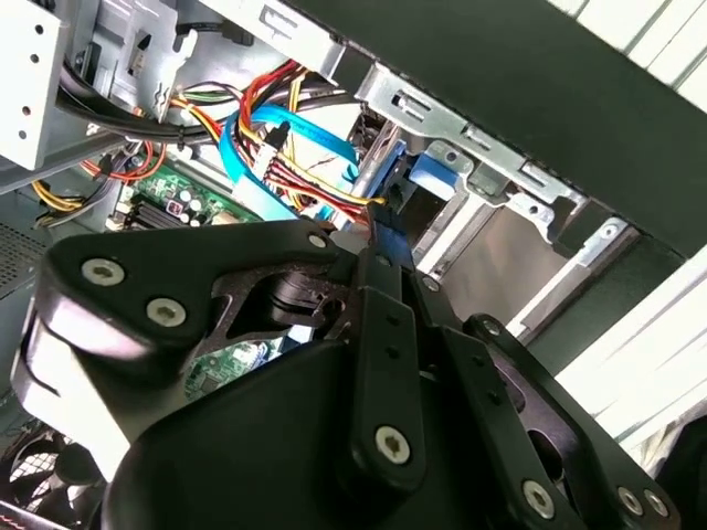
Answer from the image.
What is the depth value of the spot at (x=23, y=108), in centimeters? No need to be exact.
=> About 16 cm.
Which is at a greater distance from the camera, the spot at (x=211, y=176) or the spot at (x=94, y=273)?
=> The spot at (x=211, y=176).
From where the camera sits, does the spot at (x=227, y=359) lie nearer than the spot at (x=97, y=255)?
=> No.
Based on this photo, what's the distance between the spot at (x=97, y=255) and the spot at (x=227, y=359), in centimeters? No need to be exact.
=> About 34 cm.
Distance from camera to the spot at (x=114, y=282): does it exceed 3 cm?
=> Yes.
